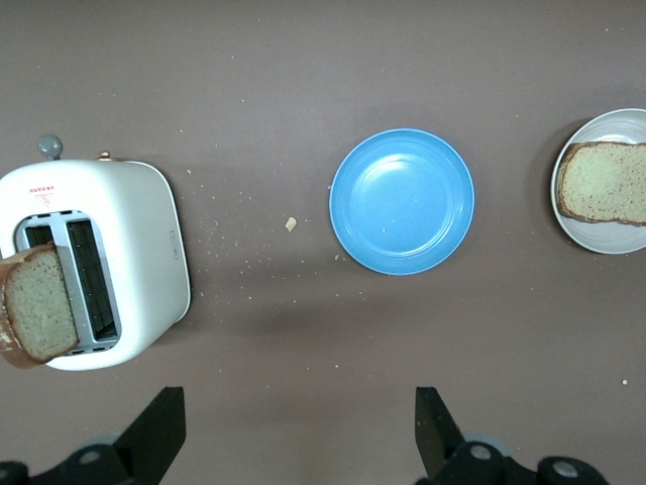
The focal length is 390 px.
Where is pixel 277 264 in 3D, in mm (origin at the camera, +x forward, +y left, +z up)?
(564, 71, -25)

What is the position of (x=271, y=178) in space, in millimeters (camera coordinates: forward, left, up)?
(544, 77, 95)

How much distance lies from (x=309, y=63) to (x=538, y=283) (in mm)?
456

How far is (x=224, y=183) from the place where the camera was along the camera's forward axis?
54.4cm

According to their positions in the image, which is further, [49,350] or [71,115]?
[71,115]

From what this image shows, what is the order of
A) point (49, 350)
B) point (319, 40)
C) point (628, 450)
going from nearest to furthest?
point (49, 350), point (319, 40), point (628, 450)

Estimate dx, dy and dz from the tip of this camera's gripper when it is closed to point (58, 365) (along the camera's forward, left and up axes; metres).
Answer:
(0.246, 0.274, -0.063)

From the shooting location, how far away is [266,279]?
22.35 inches

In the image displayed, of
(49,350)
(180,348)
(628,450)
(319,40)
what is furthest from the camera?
(628,450)

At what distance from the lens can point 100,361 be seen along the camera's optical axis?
41.2cm

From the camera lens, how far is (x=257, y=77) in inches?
20.56

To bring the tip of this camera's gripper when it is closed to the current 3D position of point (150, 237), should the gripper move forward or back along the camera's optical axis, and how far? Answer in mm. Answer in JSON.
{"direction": "forward", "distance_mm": 280}

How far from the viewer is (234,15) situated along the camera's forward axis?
0.509m

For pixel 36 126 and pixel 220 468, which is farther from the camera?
pixel 220 468

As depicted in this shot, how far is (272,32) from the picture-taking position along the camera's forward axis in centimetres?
51.4

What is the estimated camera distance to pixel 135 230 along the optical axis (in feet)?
1.357

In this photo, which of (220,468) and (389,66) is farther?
(220,468)

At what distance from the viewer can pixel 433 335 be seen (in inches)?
23.18

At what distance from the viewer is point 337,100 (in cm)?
53.0

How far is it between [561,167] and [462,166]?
14.0 centimetres

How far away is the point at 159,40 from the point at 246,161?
0.191m

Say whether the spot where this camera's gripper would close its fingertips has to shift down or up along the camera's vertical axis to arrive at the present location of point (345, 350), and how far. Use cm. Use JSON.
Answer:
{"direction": "down", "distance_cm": 9.3}

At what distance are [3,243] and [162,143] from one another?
0.222m

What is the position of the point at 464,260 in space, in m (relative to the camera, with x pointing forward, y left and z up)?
(0.571, -0.202, -0.019)

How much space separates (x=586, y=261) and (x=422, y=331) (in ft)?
0.870

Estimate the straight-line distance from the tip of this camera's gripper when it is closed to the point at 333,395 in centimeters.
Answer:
46.7

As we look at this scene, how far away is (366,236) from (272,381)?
0.263 m
